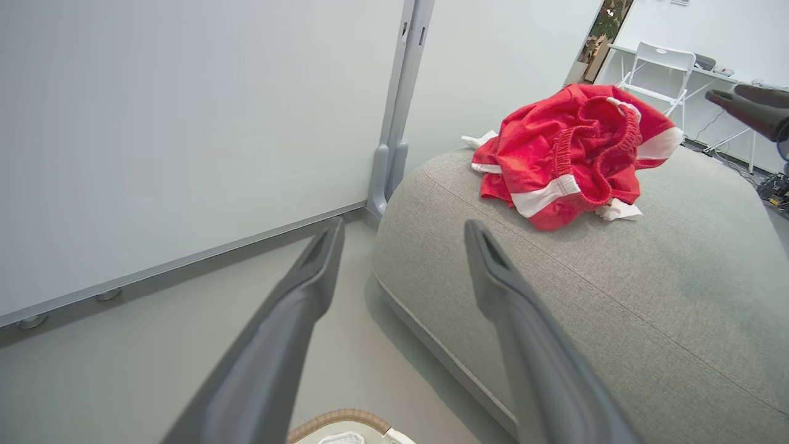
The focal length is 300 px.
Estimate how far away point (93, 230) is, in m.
0.41
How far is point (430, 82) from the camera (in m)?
0.74
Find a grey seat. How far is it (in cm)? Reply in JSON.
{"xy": [661, 287], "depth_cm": 30.1}
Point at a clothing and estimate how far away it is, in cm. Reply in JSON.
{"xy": [568, 152], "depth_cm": 32.2}
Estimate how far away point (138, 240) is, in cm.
45.9
